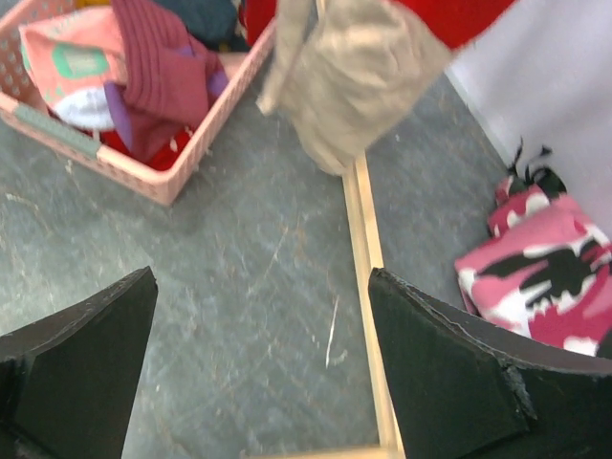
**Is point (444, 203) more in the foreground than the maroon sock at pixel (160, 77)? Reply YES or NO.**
NO

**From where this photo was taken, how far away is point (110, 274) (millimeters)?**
372

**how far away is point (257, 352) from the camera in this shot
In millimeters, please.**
385

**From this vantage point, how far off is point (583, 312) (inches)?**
17.0

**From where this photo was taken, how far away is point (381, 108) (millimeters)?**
300

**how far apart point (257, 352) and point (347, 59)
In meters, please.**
0.263

